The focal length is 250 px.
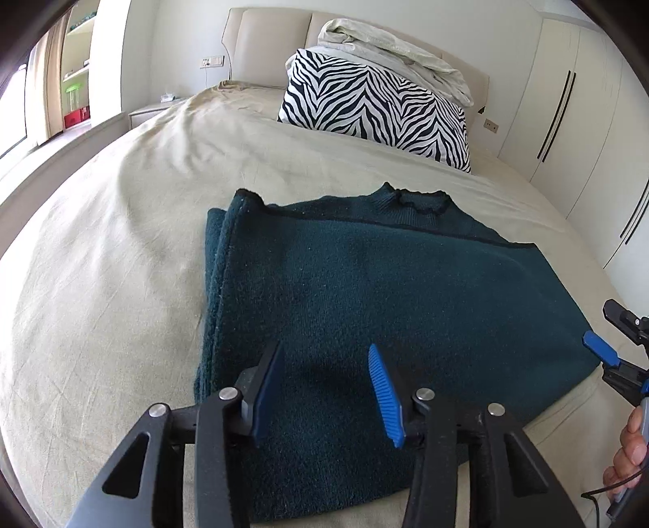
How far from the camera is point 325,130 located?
1.742 ft

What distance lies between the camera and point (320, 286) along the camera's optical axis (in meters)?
0.164

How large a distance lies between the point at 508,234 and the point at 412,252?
29.8 centimetres

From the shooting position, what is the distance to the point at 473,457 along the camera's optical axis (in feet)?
0.169

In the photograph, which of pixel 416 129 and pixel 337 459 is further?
pixel 416 129

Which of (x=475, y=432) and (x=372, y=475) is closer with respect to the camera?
(x=475, y=432)

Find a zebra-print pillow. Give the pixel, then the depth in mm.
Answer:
(377, 106), 494 mm

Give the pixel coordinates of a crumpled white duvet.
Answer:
(390, 53)

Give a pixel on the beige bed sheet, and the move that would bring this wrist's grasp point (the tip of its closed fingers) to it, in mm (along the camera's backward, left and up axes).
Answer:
(122, 264), offset (-20, 160, 49)

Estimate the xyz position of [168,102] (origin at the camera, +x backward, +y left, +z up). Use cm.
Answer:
(-104.8, 99.5, 114.4)

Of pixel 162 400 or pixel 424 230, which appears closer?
pixel 162 400

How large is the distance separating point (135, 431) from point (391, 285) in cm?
17.4

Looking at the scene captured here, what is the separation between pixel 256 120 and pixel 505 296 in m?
0.569

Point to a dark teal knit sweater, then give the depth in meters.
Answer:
(385, 293), 0.173 meters

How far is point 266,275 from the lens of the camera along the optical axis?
0.160 metres

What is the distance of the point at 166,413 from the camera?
0.060m

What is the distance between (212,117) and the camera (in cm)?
45.9

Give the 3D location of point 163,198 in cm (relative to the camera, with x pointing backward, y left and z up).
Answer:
(-21.6, 17.0, 8.8)

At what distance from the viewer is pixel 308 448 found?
101 mm

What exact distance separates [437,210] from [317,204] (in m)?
0.154

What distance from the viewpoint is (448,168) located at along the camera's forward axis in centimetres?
51.9
